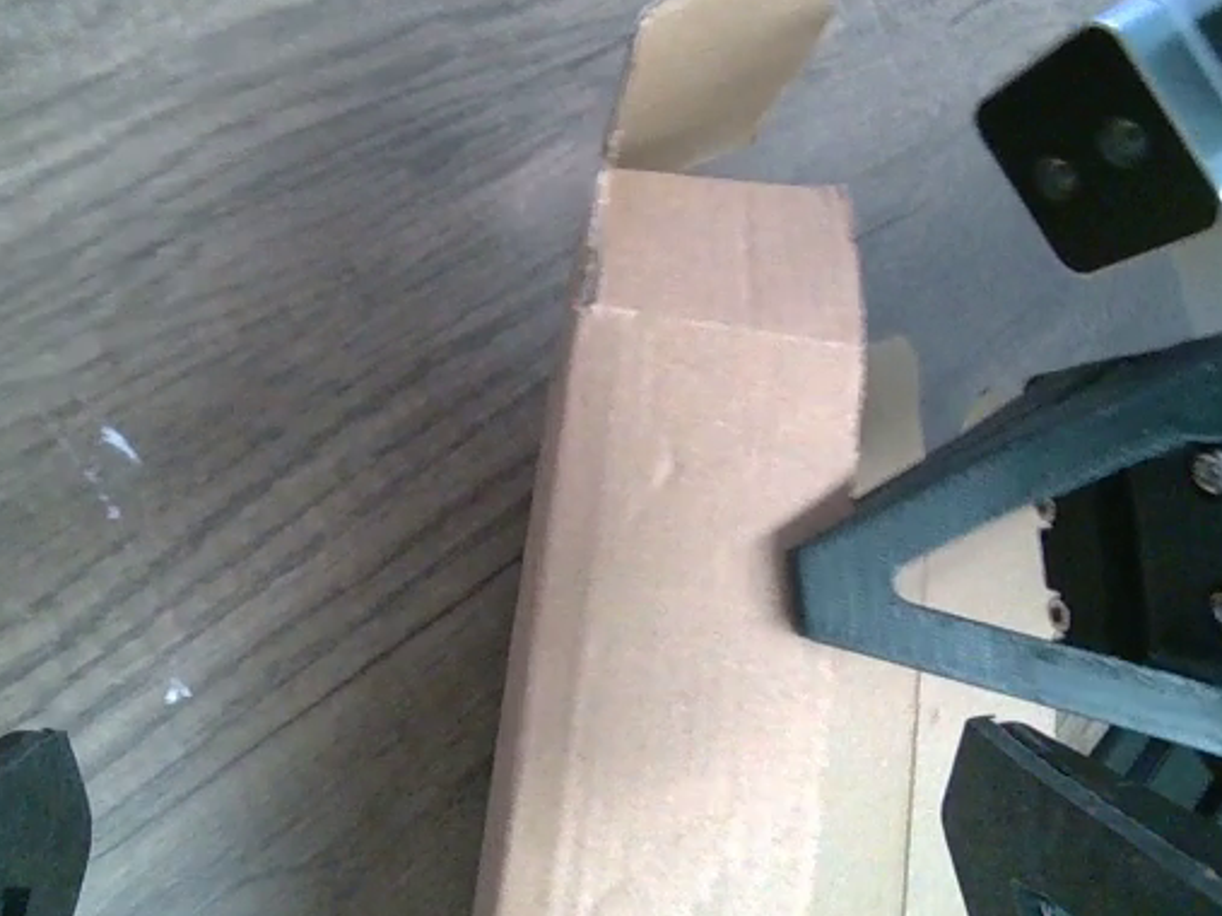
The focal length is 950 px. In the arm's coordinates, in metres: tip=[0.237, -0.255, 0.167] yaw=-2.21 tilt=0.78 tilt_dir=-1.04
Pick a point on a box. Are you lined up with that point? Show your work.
Box: pixel (712, 828)
Going straight down, the gripper lands at: (290, 734)
Offset right in the picture: about 0.046 m
Offset up in the picture: about -0.012 m
Picture right, in the arm's axes = (cos(yaw), sin(yaw)) = (cos(-2.21), sin(-2.21)) = (-0.597, -0.803)
Picture up, in the arm's axes = (-sin(yaw), cos(yaw)) = (0.803, -0.597)
Move = offset right * picture right + offset up * picture up = 0.046 * (-0.597, -0.803) + (-0.012) * (0.803, -0.597) = (-0.037, -0.030) m
New position = tip + move = (0.237, -0.255) + (-0.037, -0.030) = (0.200, -0.285) m
Distance to move = sqrt((-0.037)^2 + (-0.030)^2) = 0.048 m
Lined up (within 0.02 m)? 0.048 >= 0.02, so no
